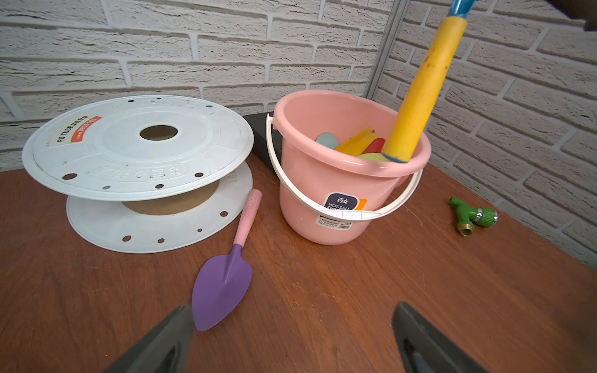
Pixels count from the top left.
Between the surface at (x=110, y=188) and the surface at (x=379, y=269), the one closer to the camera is the surface at (x=110, y=188).
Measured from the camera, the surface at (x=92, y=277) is 265 millimetres away.
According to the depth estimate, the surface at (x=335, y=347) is 255 millimetres from the camera.
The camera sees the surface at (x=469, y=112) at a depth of 543 millimetres.
